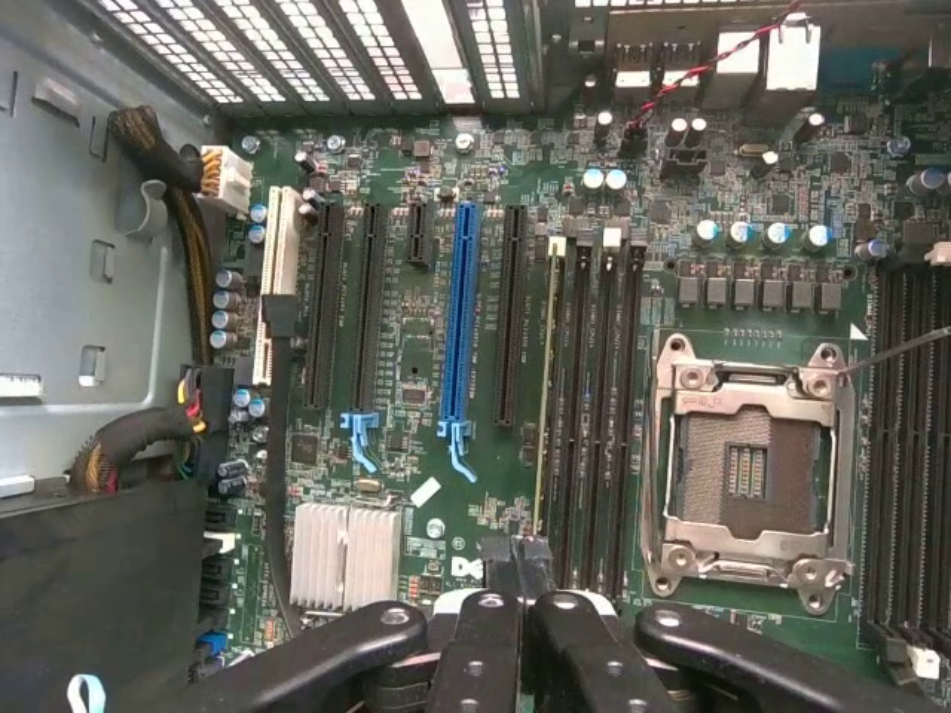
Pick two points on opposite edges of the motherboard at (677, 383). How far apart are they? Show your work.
Actual span ≈ 27.8 cm
Edge pixels: (237, 383), (930, 383)
Span in the image = 930 − 237 = 693 px
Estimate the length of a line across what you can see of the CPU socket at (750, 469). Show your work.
Actual span ≈ 8.3 cm
Edge pixels: (744, 581), (757, 365)
Span in the image = √((757 − 744)² + (581 − 365)²) = 216 px
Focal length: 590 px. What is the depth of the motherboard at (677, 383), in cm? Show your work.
Distance = focal length × actual span ÷ span in the image = 590 × 27.8 ÷ 693 = 23.7 cm
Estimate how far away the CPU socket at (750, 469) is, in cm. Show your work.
Distance = focal length × actual span ÷ span in the image = 590 × 8.3 ÷ 216 = 22.7 cm
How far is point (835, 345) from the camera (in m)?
0.222
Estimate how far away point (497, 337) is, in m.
0.241
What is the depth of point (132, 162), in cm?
22.1
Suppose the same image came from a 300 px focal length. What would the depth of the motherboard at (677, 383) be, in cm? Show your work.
Distance = focal length × actual span ÷ span in the image = 300 × 27.8 ÷ 693 = 12.0 cm
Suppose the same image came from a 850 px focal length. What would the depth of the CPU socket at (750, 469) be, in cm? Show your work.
Distance = focal length × actual span ÷ span in the image = 850 × 8.3 ÷ 216 = 32.7 cm
